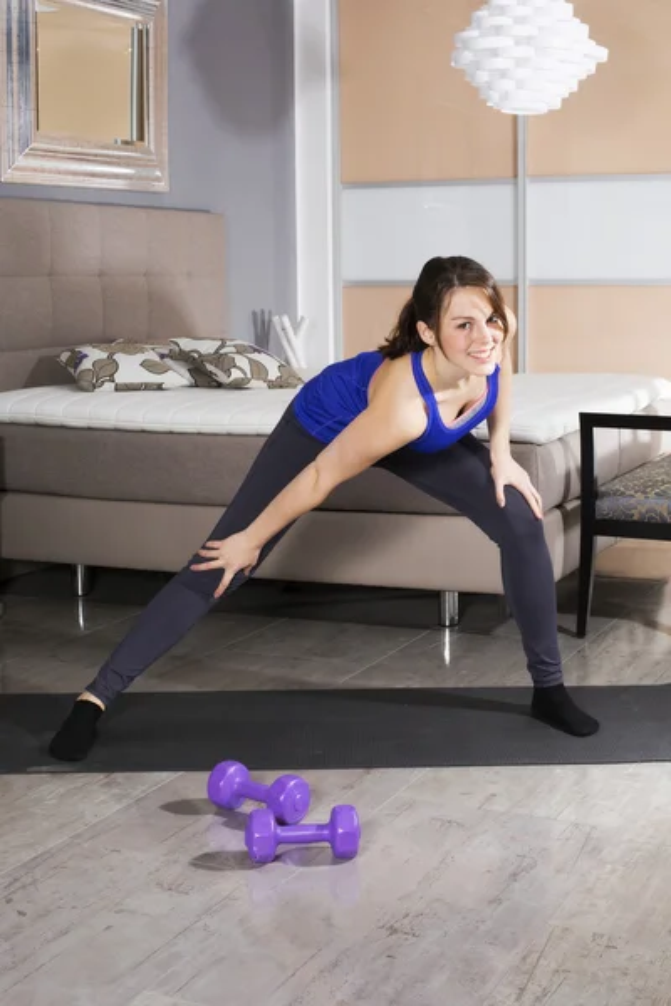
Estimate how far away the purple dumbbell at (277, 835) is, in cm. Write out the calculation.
Opposite edges: (244, 836), (360, 832)
Physical size ≈ 18.2 cm
Size in pixels = sqrt((360 - 244)^2 + (836 - 832)^2) = 116 px
Focal length ≈ 1480 px
Depth = focal length * physical size / size in pixels = 1480 * 18.2 / 116 = 232.2 cm
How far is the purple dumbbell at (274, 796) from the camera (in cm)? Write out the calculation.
Opposite edges: (207, 780), (310, 804)
Physical size ≈ 17.8 cm
Size in pixels = sqrt((310 - 207)^2 + (804 - 780)^2) = 106 px
Depth = focal length * physical size / size in pixels = 1480 * 17.8 / 106 = 248.5 cm
